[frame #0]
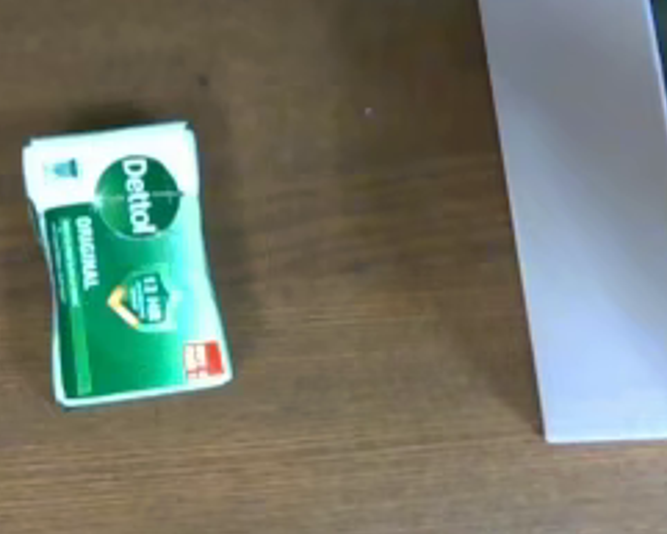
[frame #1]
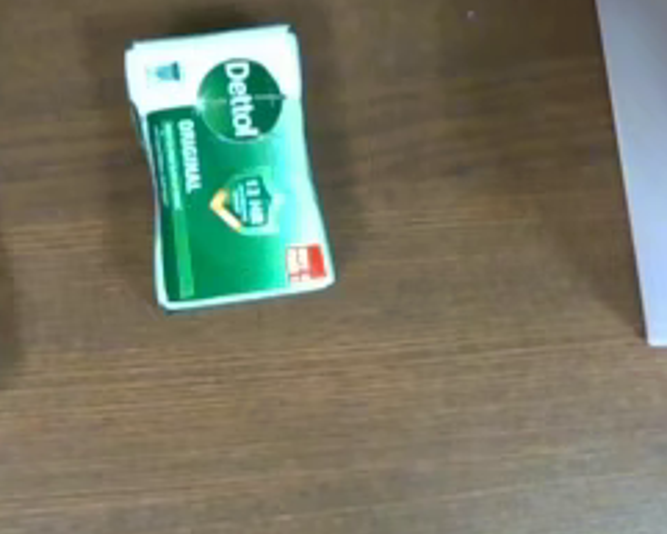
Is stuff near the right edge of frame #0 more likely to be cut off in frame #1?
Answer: yes
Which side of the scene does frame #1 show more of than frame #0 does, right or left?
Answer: left
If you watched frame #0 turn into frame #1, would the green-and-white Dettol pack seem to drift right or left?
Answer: right
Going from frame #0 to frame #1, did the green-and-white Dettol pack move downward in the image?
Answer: no
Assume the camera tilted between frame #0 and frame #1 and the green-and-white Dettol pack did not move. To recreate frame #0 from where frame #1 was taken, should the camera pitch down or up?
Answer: up
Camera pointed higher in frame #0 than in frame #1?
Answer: yes
